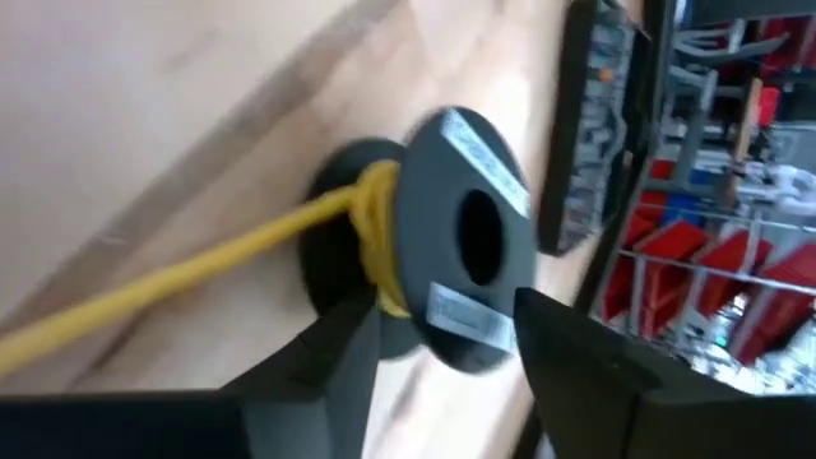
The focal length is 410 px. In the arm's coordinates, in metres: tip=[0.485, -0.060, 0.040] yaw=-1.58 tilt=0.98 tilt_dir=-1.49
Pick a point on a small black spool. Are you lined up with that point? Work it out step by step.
Small black spool: at (335, 279)
Where the gripper would land if it went straight down: (450, 301)
Offset right in the picture ~ -0.009 m
Offset up in the picture ~ 0.002 m
Picture right, in the arm's axes = (cos(yaw), sin(yaw)) = (cos(-1.58), sin(-1.58)) = (-0.009, -1.000)
Picture up, in the arm's axes = (-sin(yaw), cos(yaw)) = (1.000, -0.009)
Move = offset right * picture right + offset up * picture up = -0.009 * (-0.009, -1.000) + 0.002 * (1.000, -0.009) = (0.002, 0.009) m
Goal = tip + move = (0.485, -0.060) + (0.002, 0.009) = (0.487, -0.051) m
Distance to move = sqrt(0.002**2 + 0.009**2) = 0.009 m
Lined up (within 0.02 m)? 0.009 < 0.02, so yes
